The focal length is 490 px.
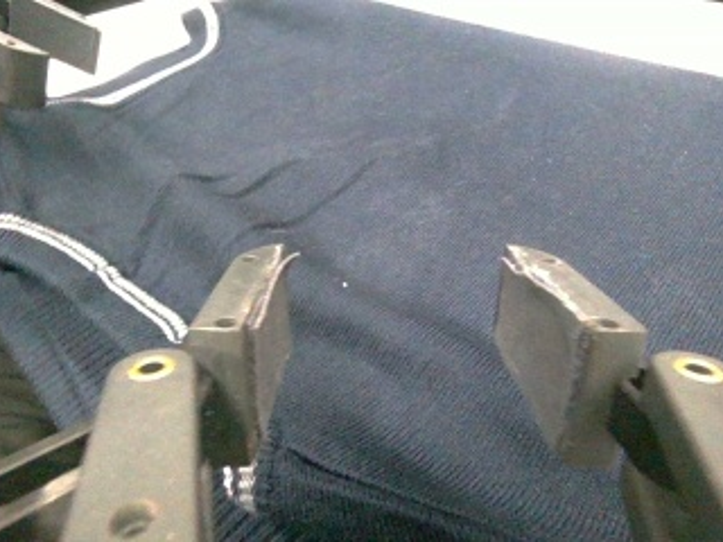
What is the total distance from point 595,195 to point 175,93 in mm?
257

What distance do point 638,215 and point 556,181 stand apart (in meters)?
0.037

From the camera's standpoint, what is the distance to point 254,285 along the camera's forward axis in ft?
0.294

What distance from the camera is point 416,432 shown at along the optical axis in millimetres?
144

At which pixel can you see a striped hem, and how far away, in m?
(89, 265), 0.199 m

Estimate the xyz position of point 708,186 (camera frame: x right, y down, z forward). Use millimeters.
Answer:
(152, -37, 216)

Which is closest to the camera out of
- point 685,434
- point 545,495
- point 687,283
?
point 685,434

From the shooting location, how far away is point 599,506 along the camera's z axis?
0.357 feet

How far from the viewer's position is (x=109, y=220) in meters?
0.222

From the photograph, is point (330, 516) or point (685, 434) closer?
point (685, 434)

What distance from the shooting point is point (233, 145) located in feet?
0.863

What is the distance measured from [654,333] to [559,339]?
10.2 centimetres

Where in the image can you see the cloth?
[579, 147]

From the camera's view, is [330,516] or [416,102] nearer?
[330,516]

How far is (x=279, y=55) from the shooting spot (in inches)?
13.80

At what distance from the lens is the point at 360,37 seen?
0.351 m

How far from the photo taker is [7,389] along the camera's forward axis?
0.763 ft

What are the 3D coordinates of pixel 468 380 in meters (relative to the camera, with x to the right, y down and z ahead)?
(0.034, 0.034, 0.155)

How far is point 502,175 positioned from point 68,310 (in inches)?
7.65
